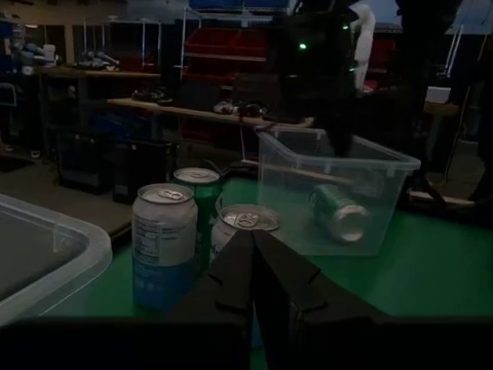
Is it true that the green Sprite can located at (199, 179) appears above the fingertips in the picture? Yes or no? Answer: yes
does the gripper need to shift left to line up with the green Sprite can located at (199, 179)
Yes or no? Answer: yes
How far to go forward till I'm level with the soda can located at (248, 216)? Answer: ~0.165 metres
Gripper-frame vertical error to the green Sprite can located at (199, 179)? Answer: down by 0.064 metres
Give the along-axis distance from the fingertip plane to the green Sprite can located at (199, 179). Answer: ~0.263 metres
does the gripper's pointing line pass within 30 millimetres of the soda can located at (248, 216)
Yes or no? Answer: no
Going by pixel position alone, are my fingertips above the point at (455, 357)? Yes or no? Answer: yes
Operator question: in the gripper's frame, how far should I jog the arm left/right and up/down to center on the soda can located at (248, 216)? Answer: right by 0.016 metres, down by 0.065 metres
